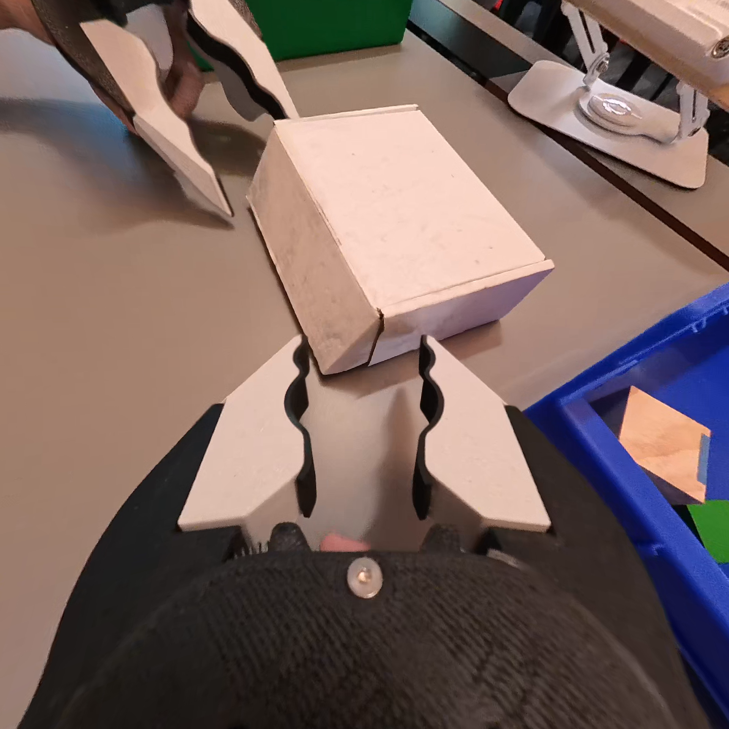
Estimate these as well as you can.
In the comparison between pixel (402, 133) and pixel (624, 361), the closer to the camera is pixel (624, 361).
The real-world distance between pixel (624, 361) and pixel (303, 40) is approximately forty-three centimetres.
In camera coordinates, pixel (252, 12) has a depth of twenty-eight centimetres.
Seen from the camera, pixel (92, 349) lies at a depth of seventeen centimetres.
As far as I can tell, pixel (303, 40) is thirty-two centimetres from the camera.
Pixel (406, 125) lies at roughly twenty centimetres from the camera.
As far as I can tell, pixel (701, 405) is twenty centimetres from the camera.
distance from pixel (402, 133) to pixel (406, 125) is roughly one centimetre
